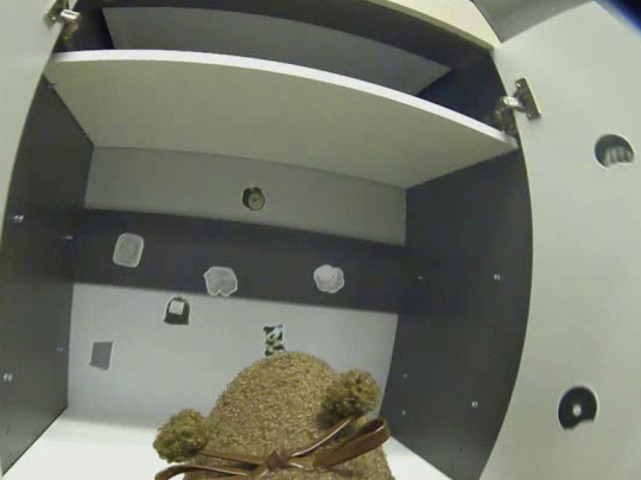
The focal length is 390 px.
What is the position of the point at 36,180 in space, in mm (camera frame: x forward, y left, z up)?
(291, 263, 81)

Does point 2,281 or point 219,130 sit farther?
point 219,130

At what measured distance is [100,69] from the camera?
29.2cm

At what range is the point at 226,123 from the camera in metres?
0.45

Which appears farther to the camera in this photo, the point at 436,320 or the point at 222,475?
the point at 436,320

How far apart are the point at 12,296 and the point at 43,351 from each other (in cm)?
12.9

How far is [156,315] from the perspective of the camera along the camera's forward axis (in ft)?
1.56

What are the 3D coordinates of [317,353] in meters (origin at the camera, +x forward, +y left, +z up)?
(0.555, -0.001, -0.193)

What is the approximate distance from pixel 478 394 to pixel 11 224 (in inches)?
20.52

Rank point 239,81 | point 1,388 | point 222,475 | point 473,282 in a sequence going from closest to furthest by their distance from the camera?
point 222,475
point 1,388
point 239,81
point 473,282

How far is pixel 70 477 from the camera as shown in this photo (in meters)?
0.23

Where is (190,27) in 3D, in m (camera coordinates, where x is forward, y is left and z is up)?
(0.452, 0.146, 0.360)

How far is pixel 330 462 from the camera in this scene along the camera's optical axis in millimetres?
98

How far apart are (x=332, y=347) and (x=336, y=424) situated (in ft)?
1.52

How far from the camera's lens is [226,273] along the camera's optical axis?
0.52 meters

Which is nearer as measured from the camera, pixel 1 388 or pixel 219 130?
pixel 1 388

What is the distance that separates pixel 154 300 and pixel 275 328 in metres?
0.18

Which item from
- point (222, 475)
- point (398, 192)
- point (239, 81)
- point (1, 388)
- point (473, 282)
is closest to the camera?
point (222, 475)

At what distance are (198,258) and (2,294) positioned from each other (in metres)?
0.29

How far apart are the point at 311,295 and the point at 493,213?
294 millimetres

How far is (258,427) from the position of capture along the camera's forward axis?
12.0cm

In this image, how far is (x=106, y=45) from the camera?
42.5 cm

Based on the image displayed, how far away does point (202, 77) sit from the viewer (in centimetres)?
33.7
